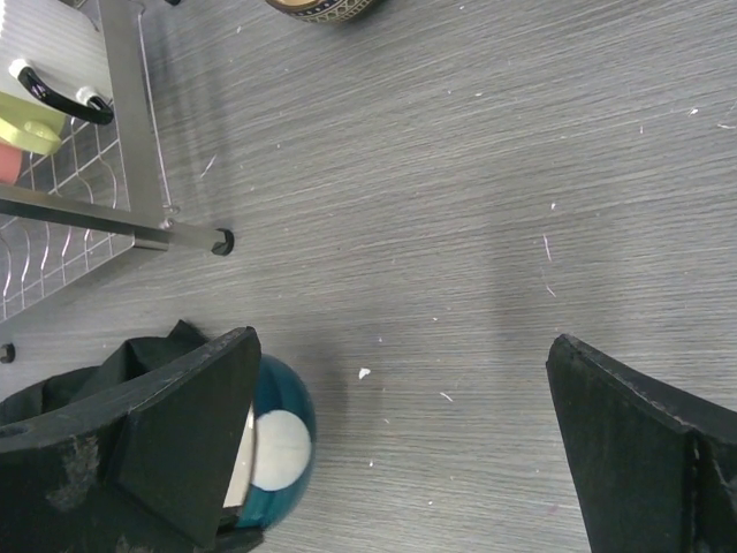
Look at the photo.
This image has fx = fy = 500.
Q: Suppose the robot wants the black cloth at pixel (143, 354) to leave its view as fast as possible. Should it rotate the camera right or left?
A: right
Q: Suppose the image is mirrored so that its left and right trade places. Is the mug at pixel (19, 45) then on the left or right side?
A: right
